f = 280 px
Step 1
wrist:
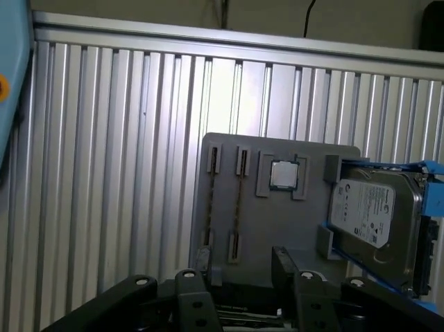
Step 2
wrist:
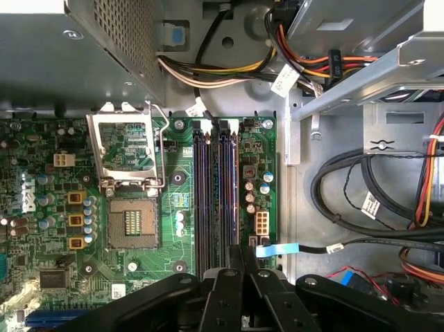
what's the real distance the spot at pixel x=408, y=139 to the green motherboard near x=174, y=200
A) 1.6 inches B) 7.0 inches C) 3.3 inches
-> B
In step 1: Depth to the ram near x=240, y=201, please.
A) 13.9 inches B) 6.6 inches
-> A
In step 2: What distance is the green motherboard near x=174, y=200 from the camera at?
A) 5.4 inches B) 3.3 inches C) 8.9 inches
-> C
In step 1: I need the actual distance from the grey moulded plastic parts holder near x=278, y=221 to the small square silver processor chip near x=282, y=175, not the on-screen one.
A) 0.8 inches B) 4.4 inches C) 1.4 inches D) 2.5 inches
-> D
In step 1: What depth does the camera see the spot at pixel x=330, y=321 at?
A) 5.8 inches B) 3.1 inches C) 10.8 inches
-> B
